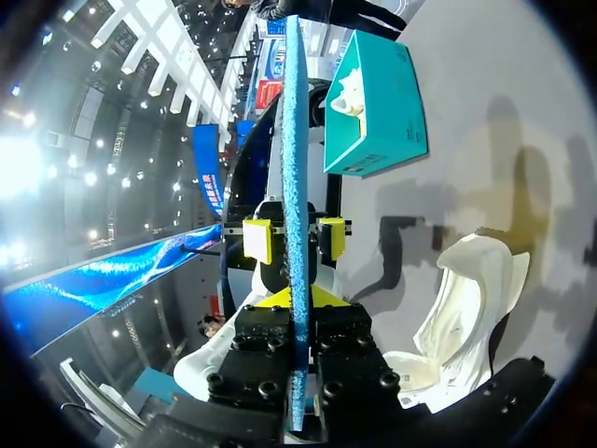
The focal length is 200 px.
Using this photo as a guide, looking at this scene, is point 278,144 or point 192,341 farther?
point 192,341

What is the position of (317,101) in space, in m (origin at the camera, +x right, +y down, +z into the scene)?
(0.213, -1.647, 2.521)

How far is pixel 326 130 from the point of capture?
655 mm

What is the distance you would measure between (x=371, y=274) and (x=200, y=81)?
7682 millimetres

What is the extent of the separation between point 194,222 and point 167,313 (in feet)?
11.325

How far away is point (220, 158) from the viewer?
594.5 cm

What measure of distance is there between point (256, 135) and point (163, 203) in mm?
4417

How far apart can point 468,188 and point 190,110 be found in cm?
735.6

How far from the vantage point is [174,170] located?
5220 mm

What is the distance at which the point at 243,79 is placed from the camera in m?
5.951

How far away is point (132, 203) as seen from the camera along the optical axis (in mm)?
3787

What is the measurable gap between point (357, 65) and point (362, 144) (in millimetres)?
303

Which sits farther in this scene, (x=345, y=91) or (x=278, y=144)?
(x=278, y=144)

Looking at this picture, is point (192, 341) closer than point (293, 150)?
No

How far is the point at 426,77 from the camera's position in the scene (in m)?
0.272

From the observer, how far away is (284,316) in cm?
8.0

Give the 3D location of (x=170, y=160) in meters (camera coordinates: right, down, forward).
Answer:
(-4.090, -1.701, 4.941)

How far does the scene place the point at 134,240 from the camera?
392.7 centimetres

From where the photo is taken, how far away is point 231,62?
553.0 centimetres

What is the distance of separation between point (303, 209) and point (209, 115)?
761.0 centimetres

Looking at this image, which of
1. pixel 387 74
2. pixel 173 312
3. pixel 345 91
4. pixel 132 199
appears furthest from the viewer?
pixel 173 312

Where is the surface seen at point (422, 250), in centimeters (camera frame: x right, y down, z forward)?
(23.4, 7.0, 33.3)

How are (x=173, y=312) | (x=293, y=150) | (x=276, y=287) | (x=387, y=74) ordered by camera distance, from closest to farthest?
(x=293, y=150), (x=276, y=287), (x=387, y=74), (x=173, y=312)
